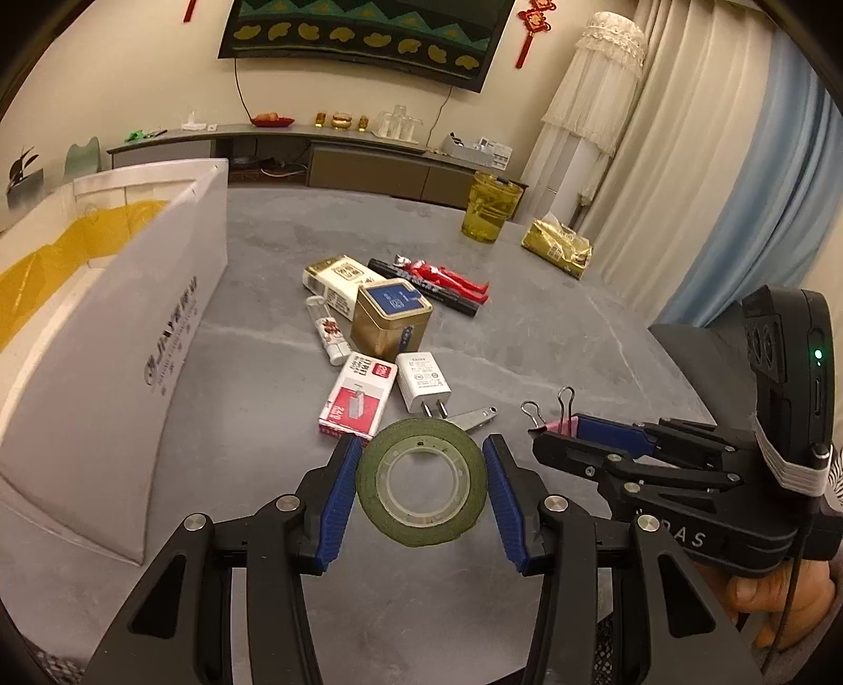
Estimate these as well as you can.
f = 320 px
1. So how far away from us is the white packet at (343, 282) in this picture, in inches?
~11.4 inches
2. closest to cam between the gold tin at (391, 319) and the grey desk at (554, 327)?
The gold tin
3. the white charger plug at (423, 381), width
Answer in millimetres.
~34 millimetres
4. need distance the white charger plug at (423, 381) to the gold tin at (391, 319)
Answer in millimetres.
~50 millimetres
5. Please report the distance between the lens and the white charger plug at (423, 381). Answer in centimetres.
~23.5 centimetres
